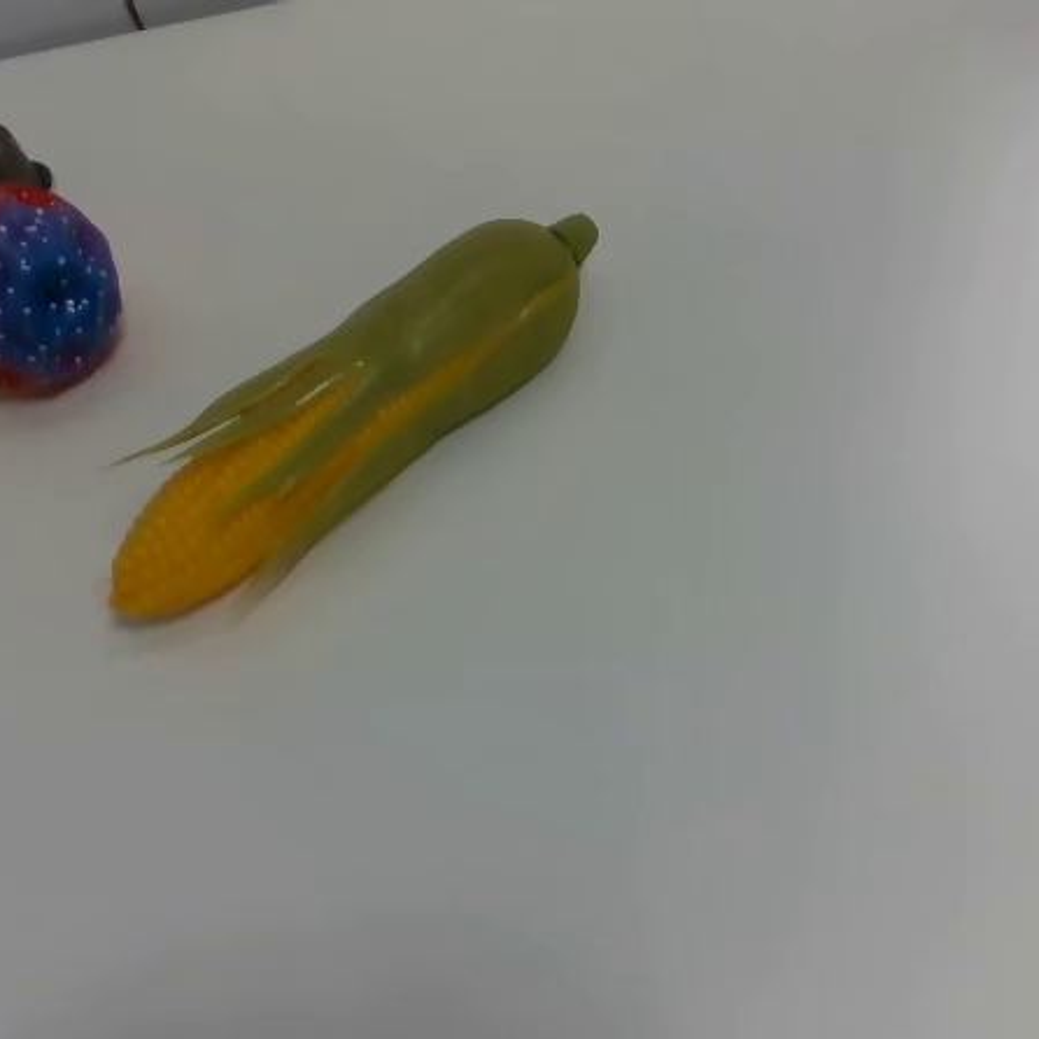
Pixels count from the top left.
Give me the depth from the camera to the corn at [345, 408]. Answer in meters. About 0.418 m.
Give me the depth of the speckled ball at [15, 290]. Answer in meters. About 0.444 m.
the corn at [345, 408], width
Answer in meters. About 0.048 m.
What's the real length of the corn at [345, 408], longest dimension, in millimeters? About 177 mm.
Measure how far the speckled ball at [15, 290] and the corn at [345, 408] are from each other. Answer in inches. About 4.6 in.
